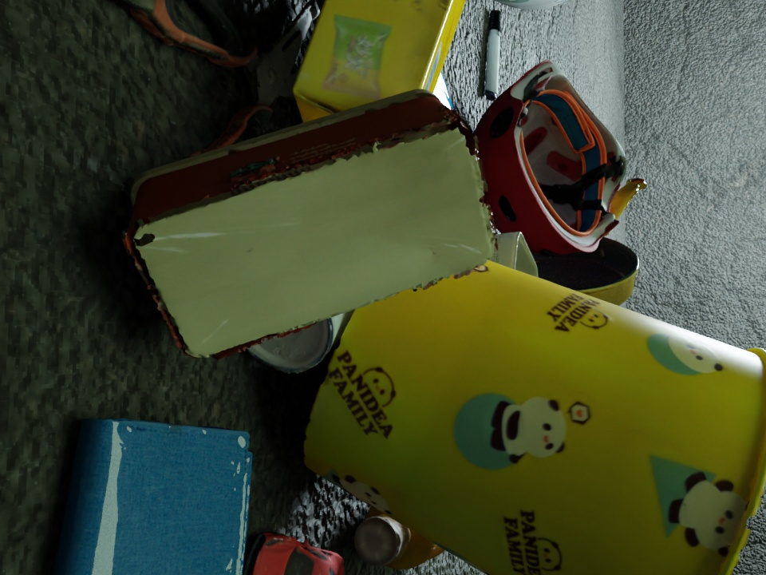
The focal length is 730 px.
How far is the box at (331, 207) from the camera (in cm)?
36.9
